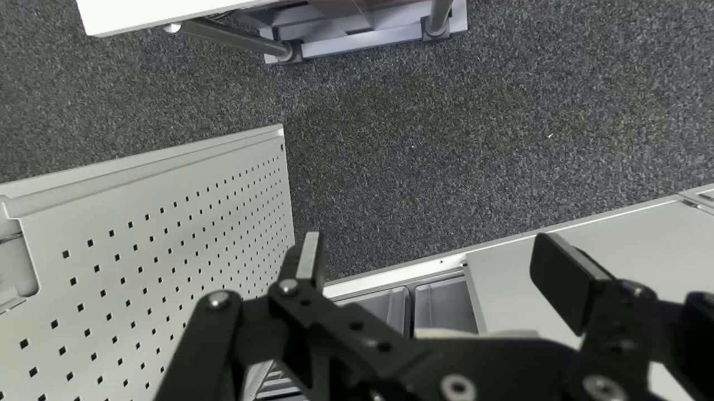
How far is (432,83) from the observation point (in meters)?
1.192

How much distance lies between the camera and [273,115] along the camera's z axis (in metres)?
1.305

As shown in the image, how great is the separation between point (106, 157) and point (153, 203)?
1025mm

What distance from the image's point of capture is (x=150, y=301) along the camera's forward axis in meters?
0.639

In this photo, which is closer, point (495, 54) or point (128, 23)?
point (128, 23)

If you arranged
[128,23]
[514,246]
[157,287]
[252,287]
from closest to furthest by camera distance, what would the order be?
[128,23], [157,287], [252,287], [514,246]

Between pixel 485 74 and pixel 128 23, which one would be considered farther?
pixel 485 74

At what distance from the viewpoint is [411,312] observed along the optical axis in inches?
46.85

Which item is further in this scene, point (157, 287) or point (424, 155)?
point (424, 155)

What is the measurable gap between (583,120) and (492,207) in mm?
370

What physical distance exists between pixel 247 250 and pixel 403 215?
56.1 cm

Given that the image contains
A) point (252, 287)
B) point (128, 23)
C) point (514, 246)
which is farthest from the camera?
point (514, 246)

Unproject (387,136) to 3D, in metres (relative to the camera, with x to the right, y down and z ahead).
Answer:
(0.121, -0.209, 1.259)

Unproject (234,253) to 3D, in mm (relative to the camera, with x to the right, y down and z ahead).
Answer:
(-286, 131, 932)

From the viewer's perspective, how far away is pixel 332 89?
49.16 inches

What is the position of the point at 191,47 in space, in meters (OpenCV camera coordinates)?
(-0.541, -0.518, 1.290)

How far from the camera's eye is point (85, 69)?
138.0 cm

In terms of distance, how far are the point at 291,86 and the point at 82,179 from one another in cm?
85.5

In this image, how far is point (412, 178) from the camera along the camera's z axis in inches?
50.51

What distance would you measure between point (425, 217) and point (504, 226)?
0.262 meters

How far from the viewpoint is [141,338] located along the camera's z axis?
24.30 inches

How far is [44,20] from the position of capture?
4.452 feet

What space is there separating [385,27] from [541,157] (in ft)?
2.053
